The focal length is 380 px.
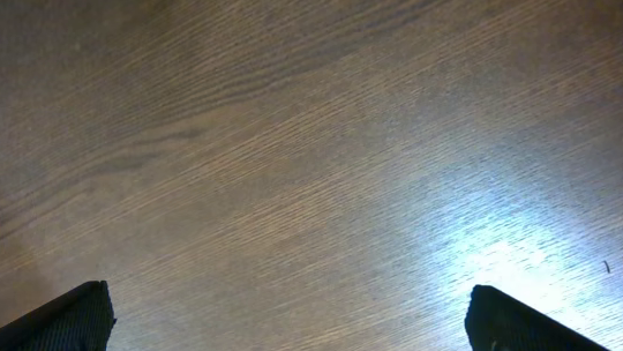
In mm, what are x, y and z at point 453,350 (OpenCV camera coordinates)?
(112, 138, 307)

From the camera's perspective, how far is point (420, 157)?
0.898 feet

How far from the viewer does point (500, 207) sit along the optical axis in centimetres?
28.2

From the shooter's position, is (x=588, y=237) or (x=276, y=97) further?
(x=588, y=237)

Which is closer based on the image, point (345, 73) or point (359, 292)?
point (345, 73)

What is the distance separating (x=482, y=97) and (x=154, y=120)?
23.4cm

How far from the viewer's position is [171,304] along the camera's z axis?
29.8 centimetres

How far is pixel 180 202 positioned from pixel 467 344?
0.251 metres

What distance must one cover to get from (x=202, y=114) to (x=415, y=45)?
157mm

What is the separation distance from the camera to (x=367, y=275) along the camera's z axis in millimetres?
293

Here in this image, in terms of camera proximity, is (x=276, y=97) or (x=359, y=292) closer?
(x=276, y=97)

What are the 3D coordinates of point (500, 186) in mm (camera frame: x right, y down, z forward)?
(135, 8, 279)

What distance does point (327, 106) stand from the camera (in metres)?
0.265

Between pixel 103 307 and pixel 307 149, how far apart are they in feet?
0.640

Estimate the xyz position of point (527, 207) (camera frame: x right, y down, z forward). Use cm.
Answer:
(15.6, 2.3, 28.2)

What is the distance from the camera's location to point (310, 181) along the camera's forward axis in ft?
0.908

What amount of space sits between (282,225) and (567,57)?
0.749 feet

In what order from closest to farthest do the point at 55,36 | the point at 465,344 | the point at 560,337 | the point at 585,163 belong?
the point at 560,337
the point at 55,36
the point at 585,163
the point at 465,344

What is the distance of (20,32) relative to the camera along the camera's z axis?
0.830ft

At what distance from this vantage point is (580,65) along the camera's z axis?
0.261 metres

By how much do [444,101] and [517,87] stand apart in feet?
0.162

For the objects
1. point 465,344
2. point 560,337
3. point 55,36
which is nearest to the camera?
point 560,337

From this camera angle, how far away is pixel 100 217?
28.2 centimetres
